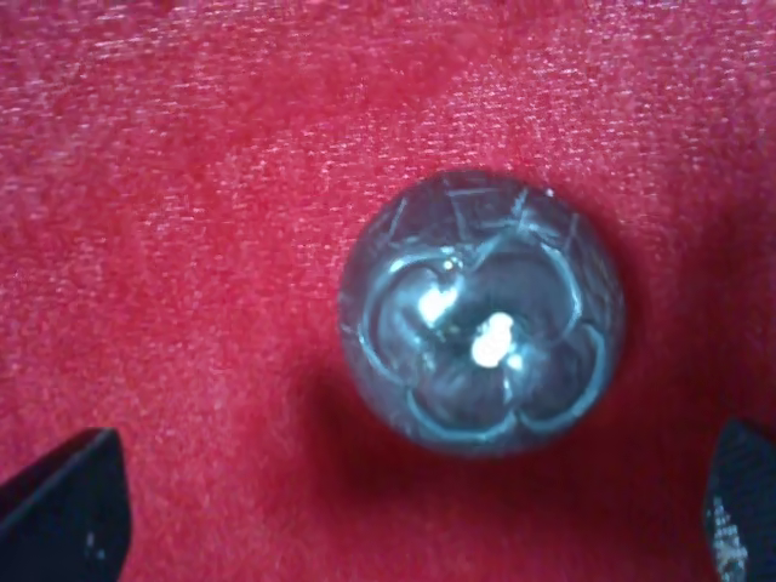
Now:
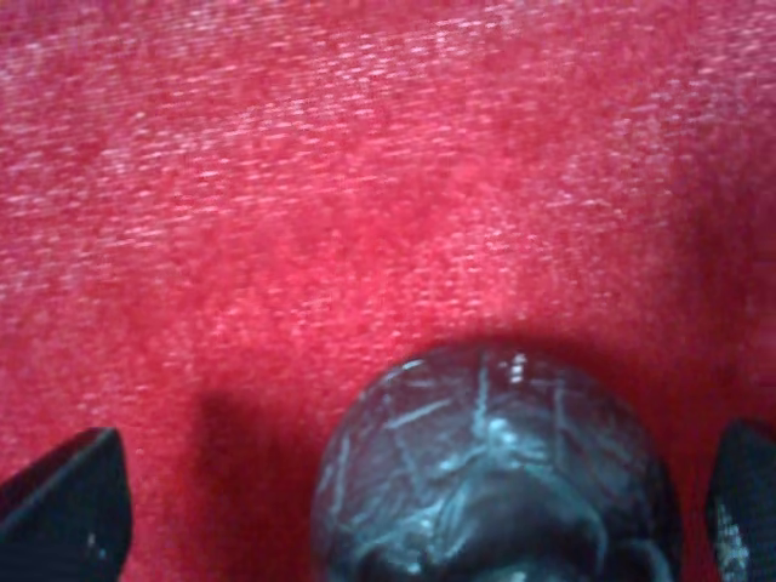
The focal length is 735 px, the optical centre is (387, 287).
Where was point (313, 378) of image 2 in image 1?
[335, 211]
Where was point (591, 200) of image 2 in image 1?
[569, 69]
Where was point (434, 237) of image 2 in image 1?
[440, 94]
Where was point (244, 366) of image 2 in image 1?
[279, 198]
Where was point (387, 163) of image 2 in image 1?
[404, 27]
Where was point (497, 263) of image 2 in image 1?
[491, 120]
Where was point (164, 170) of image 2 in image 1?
[221, 25]
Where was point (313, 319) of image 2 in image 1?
[339, 160]
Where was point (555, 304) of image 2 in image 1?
[538, 158]
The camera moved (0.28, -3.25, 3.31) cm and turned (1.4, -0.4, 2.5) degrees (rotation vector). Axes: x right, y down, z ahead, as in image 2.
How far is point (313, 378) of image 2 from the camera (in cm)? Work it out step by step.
Same point in image 1: (335, 211)
Lens distortion: small
Without the rotation = (335, 211) rotated by (-1.4, 0.4, -2.5) degrees = (337, 231)
Shift in y = 231 − 378 = -147 px
Pixels from centre = 231 − 287 = -56 px
Depth = (focal length × move down − pixels from centre × move ahead) / shift = (735 × (-3.25) − (-56) × 3.31) / (-147) = (-2388.75 − (-185.36)) / (-147) = -2203.39 / (-147) = 15.0 cm
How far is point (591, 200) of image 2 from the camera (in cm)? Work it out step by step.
Same point in image 1: (569, 69)
Lens distortion: small
Without the rotation = (569, 69) rotated by (-1.4, 0.4, -2.5) degrees = (564, 80)
Shift in y = 80 − 200 = -120 px
Pixels from centre = 80 − 287 = -207 px
Depth = (focal length × move down − pixels from centre × move ahead) / shift = (735 × (-3.25) − (-207) × 3.31) / (-120) = (-2388.75 − (-685.17)) / (-120) = -1703.58 / (-120) = 14.2 cm
